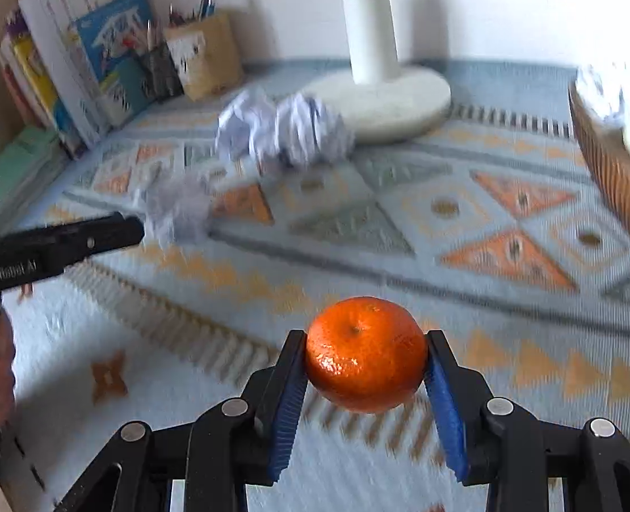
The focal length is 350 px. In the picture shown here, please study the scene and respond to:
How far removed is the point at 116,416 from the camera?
0.172m

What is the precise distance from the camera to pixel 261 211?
0.841ft

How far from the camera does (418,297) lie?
0.592 ft

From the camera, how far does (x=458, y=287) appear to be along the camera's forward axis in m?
0.178

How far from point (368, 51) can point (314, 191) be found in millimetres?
170

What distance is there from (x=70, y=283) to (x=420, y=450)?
1.006ft

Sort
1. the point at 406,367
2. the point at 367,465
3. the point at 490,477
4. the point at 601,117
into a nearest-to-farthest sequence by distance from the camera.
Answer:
the point at 490,477 < the point at 406,367 < the point at 367,465 < the point at 601,117

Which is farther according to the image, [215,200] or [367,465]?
[215,200]

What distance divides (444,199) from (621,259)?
0.425ft

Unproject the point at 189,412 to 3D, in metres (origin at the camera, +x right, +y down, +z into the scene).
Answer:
(-0.070, 0.083, 0.166)

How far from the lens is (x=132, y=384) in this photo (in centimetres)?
18.4

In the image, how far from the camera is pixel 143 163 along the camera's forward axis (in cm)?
37.0

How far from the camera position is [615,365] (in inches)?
4.77

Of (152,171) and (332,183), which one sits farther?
(152,171)

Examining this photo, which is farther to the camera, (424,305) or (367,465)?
(424,305)

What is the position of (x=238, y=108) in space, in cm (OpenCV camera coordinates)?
(-6.9, -12.5, 27.8)

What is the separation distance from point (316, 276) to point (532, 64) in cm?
33.4

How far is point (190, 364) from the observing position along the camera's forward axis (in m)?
0.186

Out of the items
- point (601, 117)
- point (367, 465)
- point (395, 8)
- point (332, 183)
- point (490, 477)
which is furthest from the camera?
point (395, 8)

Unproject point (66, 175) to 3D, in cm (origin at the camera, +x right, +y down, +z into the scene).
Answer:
(-39.7, -12.1, 43.9)

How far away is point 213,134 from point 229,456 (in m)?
0.367

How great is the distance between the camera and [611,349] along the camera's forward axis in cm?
12.7

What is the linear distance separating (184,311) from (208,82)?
13.94 inches
